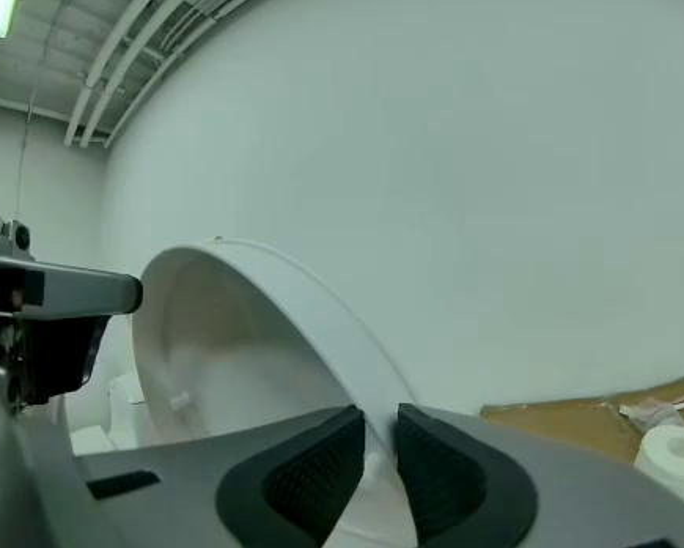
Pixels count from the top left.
Input: The spot at pixel <488, 81> to the spot at pixel <510, 104>, how far? Answer in cm.
Output: 8.6 centimeters
Input: Could you estimate how far the spot at pixel <401, 136> is from the camera? Answer in cm.
Output: 51.4 centimeters
Input: Checking: how far is the spot at pixel <488, 81> from my camera right now? Answer in cm.
Output: 41.4 centimeters
Input: For this image, determine the depth of the spot at pixel <205, 117>. Answer in cm.
Output: 90.8 centimeters
Input: How far away from the viewer does the spot at pixel <510, 104> sit? Answer in cm.
Output: 39.4 centimeters
Input: Please determine how far apart the spot at pixel <401, 136> and the spot at pixel <518, 192> are. Answer in cm.
Output: 29.7 centimeters
Input: How far from the camera would you say the spot at pixel <518, 192> is? Answer in cm.
Output: 39.7 centimeters
